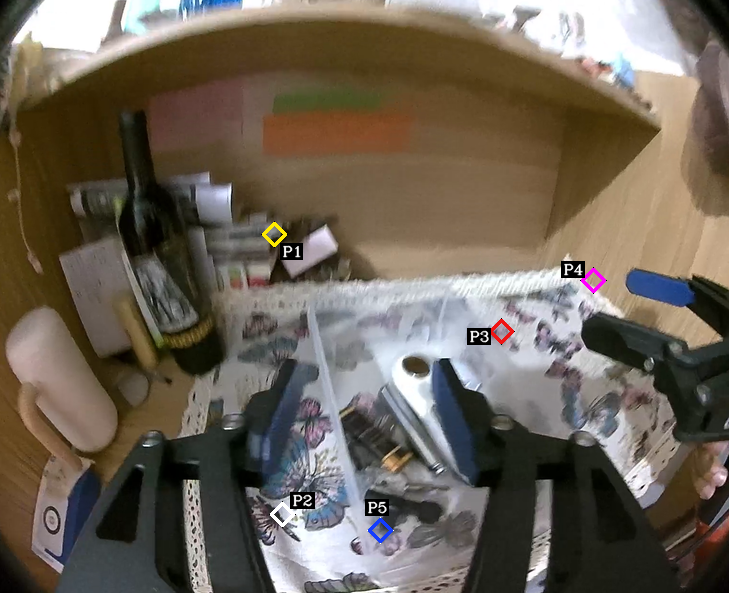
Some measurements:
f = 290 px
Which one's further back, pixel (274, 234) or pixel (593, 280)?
pixel (593, 280)
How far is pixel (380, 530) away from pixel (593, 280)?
494 mm
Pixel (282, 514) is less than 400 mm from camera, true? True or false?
true
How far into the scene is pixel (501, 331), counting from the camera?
375 mm
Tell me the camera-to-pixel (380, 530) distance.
172 mm
